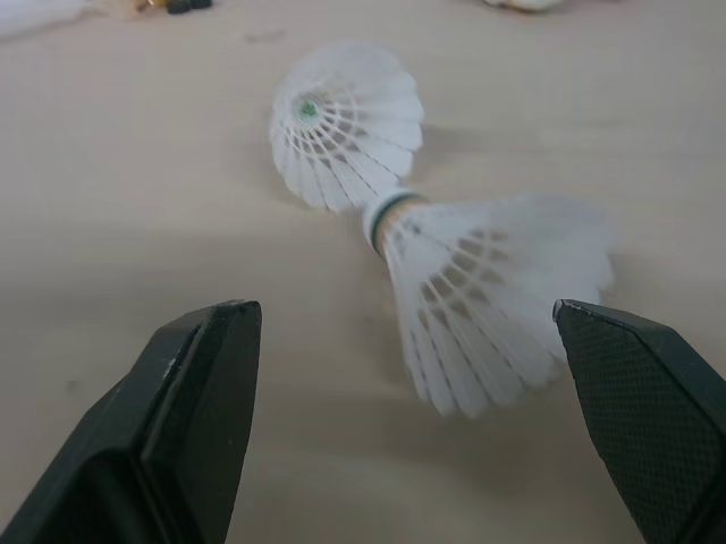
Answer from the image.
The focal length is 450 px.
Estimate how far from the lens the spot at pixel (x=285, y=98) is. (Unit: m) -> About 0.212 m.
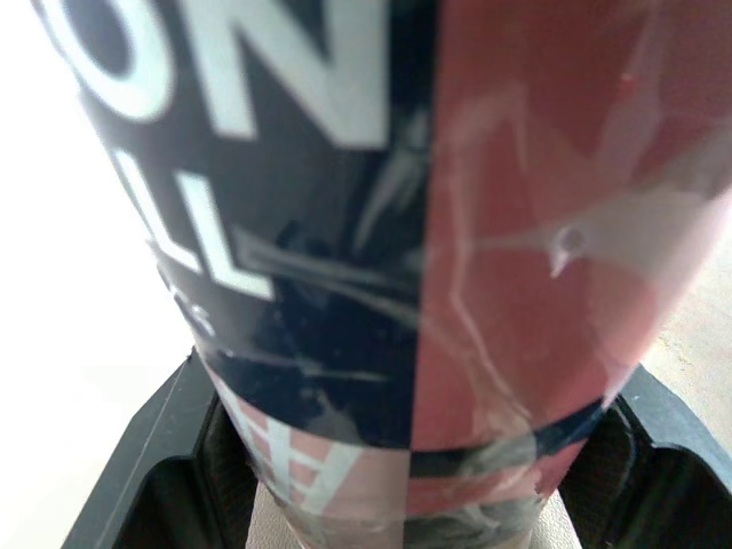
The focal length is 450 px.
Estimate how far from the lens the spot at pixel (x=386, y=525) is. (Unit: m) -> About 0.060 m.
